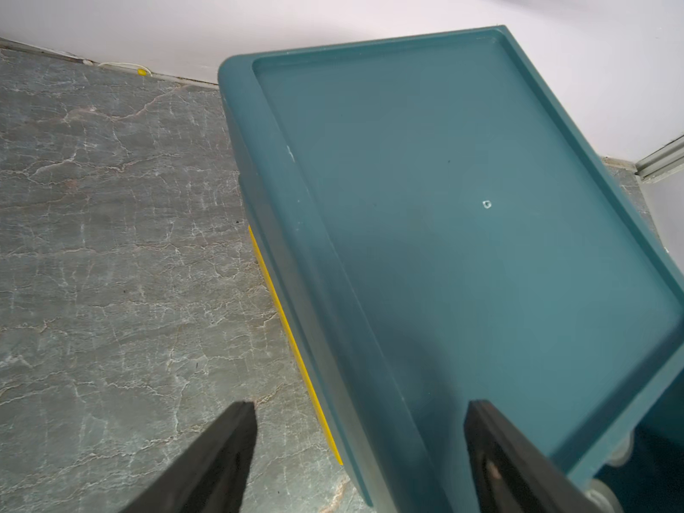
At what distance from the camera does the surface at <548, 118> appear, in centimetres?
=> Looks like 16.5cm.
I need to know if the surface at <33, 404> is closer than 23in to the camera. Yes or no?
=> yes
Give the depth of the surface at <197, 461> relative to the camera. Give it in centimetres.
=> 7.3cm or so.
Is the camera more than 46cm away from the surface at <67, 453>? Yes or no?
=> no
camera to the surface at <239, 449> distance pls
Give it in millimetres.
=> That's 90mm.
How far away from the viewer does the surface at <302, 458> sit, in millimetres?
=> The surface at <302, 458> sits about 280mm away.
